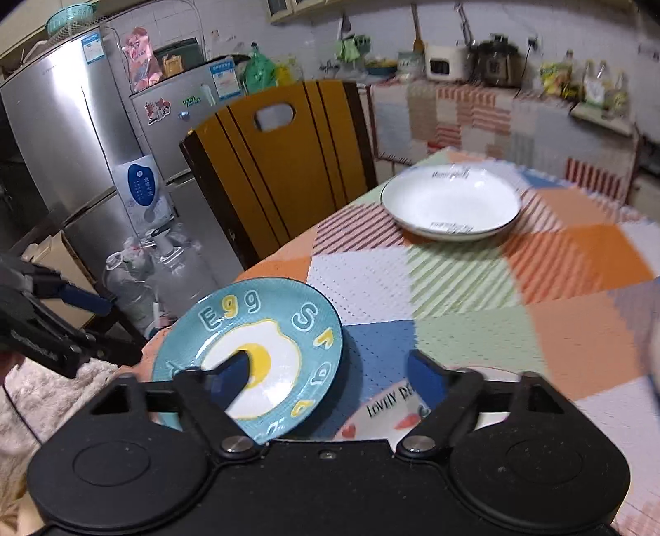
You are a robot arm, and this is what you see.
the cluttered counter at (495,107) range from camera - 38 in
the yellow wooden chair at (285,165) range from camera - 24 in
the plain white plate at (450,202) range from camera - 16 in
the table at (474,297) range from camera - 11 in
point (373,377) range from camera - 10 in
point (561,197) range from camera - 15 in
